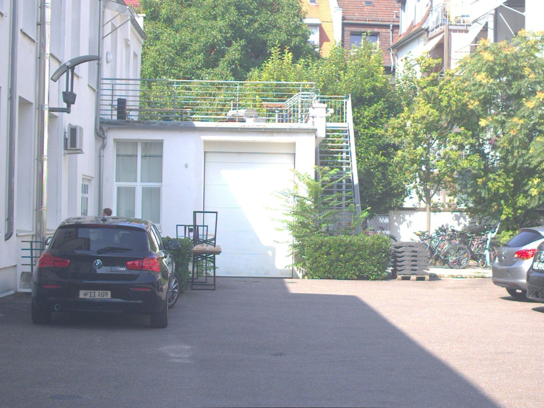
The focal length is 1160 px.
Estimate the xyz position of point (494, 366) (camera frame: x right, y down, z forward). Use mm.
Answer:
(2283, 1652, 11906)

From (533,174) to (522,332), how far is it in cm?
2286

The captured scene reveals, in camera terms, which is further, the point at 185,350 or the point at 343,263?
the point at 343,263

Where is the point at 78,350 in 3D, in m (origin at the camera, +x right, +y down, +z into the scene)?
(-2.07, 1.56, 12.47)

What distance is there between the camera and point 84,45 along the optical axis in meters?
27.6

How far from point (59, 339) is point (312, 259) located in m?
17.6

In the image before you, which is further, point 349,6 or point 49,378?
point 349,6

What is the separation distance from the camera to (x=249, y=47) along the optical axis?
197 ft

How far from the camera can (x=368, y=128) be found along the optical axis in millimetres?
41458

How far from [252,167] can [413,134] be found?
825 cm

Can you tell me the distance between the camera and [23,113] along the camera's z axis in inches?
775

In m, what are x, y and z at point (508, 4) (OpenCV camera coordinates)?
(10.00, -8.40, 49.14)

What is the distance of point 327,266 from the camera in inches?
1133

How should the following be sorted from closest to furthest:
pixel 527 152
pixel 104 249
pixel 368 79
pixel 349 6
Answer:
1. pixel 104 249
2. pixel 527 152
3. pixel 368 79
4. pixel 349 6

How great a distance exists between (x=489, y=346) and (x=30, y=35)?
35.1 ft

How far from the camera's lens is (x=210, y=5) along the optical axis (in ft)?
204

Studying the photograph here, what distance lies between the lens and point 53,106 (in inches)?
869

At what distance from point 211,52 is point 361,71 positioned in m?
19.8

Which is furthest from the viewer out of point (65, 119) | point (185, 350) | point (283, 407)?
point (65, 119)

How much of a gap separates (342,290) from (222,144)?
9.31m

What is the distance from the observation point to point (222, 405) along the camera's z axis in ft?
30.2

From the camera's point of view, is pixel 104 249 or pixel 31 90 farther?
pixel 31 90

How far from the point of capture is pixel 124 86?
35705mm
